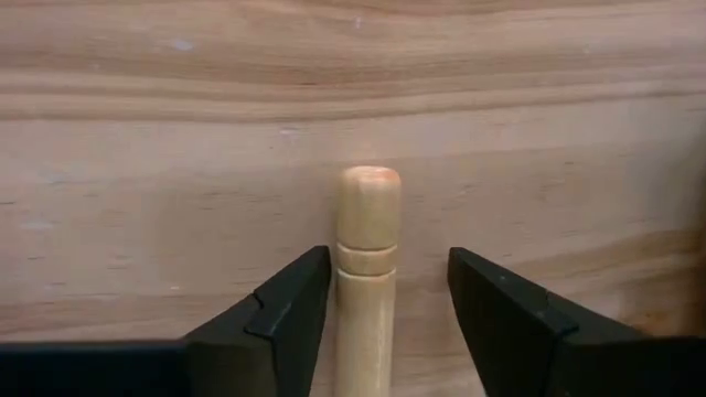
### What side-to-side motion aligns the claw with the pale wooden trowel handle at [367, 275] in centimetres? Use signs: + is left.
+0.9

